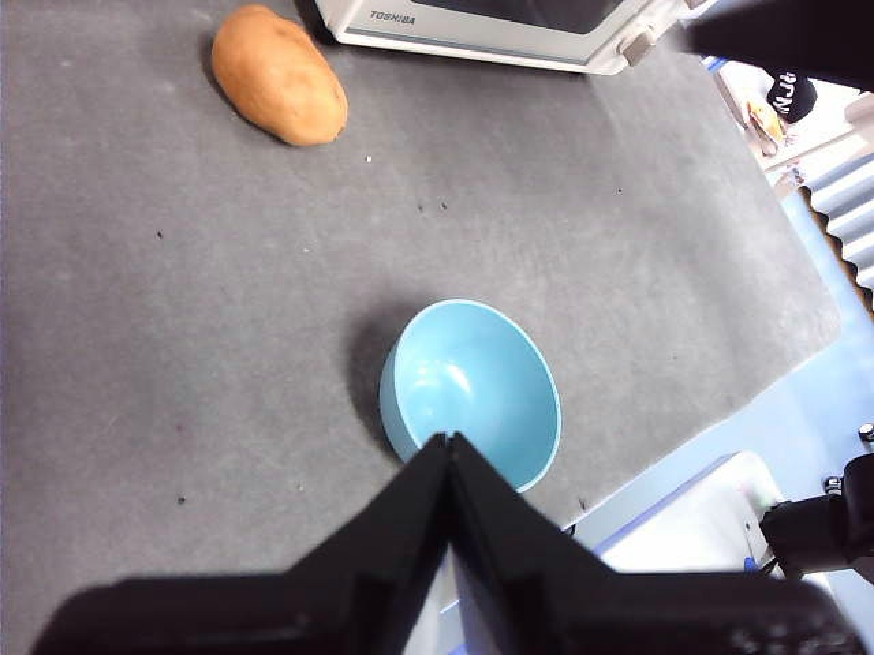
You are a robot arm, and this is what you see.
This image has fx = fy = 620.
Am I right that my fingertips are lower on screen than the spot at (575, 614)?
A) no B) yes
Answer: A
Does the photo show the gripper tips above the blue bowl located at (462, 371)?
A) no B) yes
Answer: A
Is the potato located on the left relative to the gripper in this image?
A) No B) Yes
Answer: B
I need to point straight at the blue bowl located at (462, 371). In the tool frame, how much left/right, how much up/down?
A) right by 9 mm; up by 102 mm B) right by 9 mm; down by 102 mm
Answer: B
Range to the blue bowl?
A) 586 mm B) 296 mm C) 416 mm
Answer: C
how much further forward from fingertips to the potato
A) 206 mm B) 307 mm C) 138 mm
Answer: B
